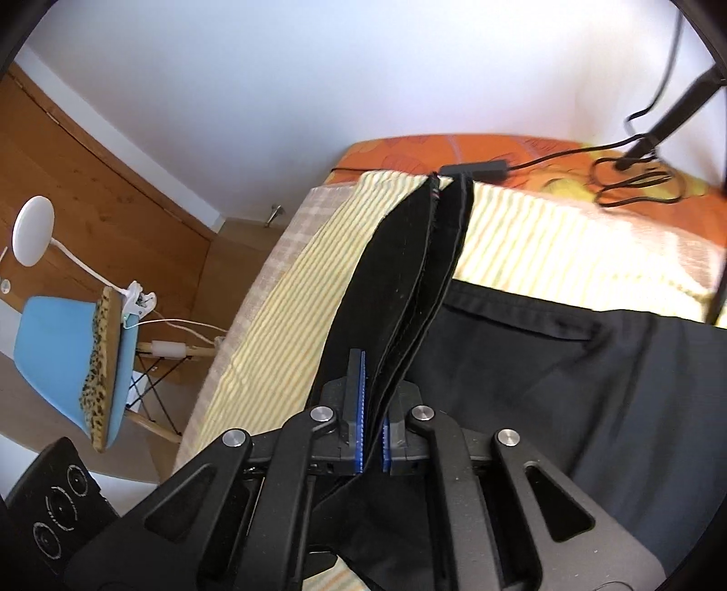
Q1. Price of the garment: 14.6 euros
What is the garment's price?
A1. 14.6 euros

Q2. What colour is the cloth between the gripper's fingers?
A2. The cloth between the fingers is black.

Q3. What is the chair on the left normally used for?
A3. It is normally used for sitting on.

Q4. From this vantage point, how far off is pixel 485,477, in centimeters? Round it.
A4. 6

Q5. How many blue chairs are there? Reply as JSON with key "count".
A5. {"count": 1}

